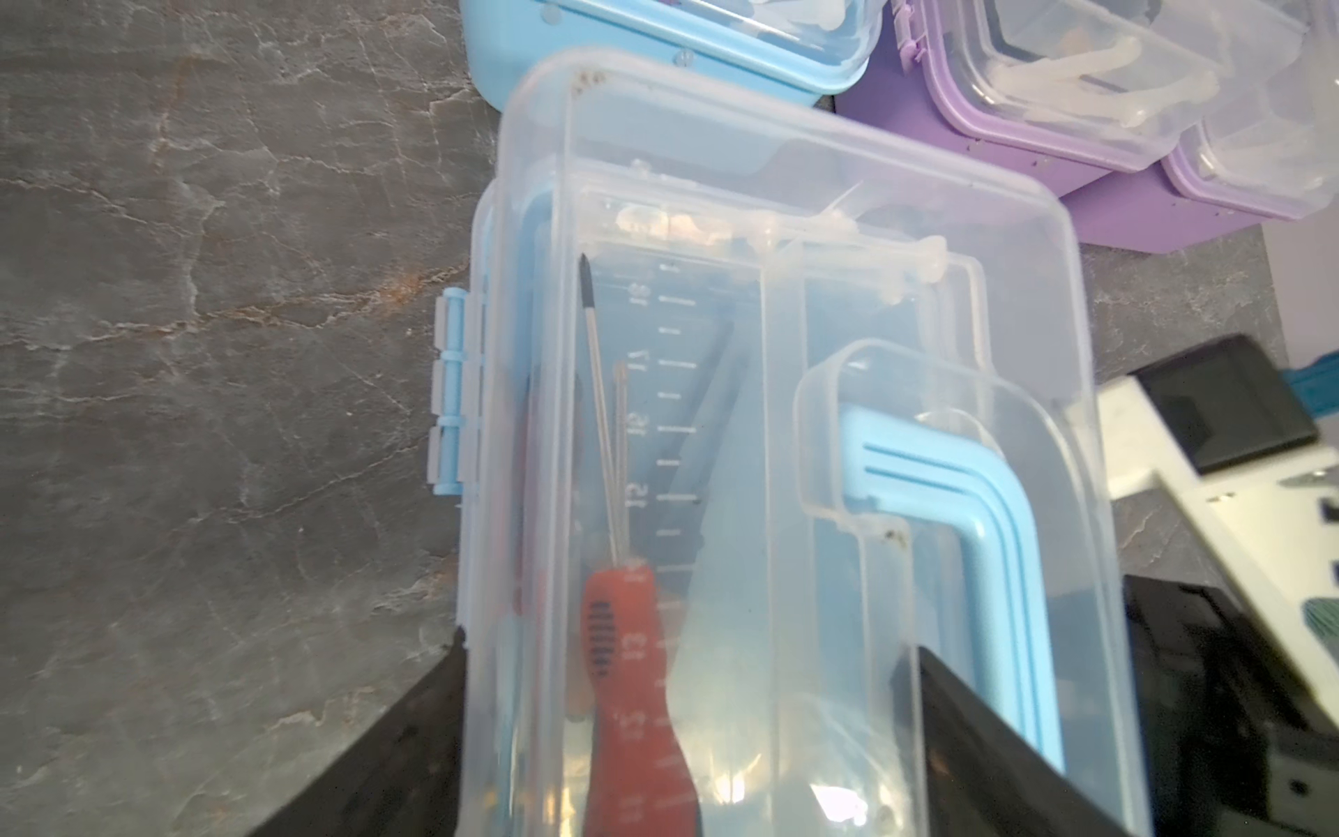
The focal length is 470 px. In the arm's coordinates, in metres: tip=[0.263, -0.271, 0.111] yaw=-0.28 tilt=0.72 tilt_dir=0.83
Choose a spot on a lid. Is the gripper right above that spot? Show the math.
Lid: at (1081, 79)
Spot straight below the gripper: (584, 589)
Offset right in the image: about 0.188 m
Offset up in the image: about 0.196 m
Image right, in the arm's axes = (cos(yaw), sin(yaw)) = (cos(-0.28), sin(-0.28)) = (0.961, -0.276)
Image up, in the arm's axes = (-sin(yaw), cos(yaw)) = (0.276, 0.961)
Move = offset right * image right + offset up * image up = 0.188 * (0.961, -0.276) + 0.196 * (0.276, 0.961) = (0.235, 0.136) m
New position = tip + move = (0.263, -0.271) + (0.235, 0.136) = (0.498, -0.135) m
Length of the move = sqrt(0.235^2 + 0.136^2) = 0.272 m
Lined up (within 0.02 m)? 0.272 >= 0.02, so no
